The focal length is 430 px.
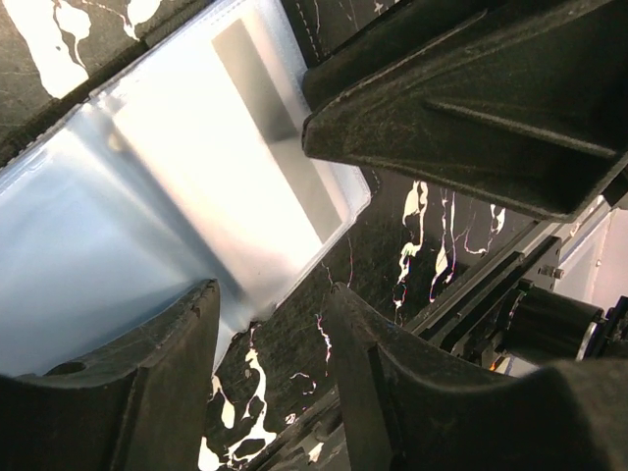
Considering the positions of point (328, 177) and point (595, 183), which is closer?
point (595, 183)

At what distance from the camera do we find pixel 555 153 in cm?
12.8

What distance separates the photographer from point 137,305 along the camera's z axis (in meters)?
0.126

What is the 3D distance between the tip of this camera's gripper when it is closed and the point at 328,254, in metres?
0.051

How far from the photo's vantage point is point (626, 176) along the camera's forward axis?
0.401 ft

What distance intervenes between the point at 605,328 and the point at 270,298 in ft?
0.942

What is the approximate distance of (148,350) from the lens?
0.081 meters

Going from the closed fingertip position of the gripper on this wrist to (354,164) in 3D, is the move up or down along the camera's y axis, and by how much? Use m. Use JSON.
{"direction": "up", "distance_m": 0.041}

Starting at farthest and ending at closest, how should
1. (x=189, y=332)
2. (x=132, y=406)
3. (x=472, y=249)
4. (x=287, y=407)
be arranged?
(x=472, y=249) > (x=287, y=407) > (x=189, y=332) > (x=132, y=406)

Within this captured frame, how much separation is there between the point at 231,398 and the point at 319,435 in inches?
3.38

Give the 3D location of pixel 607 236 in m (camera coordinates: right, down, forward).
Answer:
(0.378, 0.002, 0.577)

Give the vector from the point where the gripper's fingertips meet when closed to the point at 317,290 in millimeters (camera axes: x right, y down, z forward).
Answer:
(16, 6, 47)

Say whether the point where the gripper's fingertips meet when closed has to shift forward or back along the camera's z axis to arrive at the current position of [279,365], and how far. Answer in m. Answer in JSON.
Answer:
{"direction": "forward", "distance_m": 0.041}

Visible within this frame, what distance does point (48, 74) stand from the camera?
0.323ft

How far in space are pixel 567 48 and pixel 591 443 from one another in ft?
0.337

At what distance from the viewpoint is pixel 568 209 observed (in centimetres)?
12.6

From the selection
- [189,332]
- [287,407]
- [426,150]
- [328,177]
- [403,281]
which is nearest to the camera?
[189,332]

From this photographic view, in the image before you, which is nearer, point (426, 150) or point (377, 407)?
point (377, 407)

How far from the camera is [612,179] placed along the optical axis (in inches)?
4.61

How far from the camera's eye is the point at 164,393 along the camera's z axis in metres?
0.079

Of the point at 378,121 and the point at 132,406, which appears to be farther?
the point at 378,121

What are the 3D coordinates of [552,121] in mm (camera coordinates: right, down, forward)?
(63, -30, 117)

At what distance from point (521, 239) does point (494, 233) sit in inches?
2.52

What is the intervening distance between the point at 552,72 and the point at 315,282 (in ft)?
0.389

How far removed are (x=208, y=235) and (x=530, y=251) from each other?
344 millimetres

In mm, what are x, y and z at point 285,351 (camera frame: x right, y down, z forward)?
(-13, 52, 190)

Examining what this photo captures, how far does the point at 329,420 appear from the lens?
24.0 centimetres
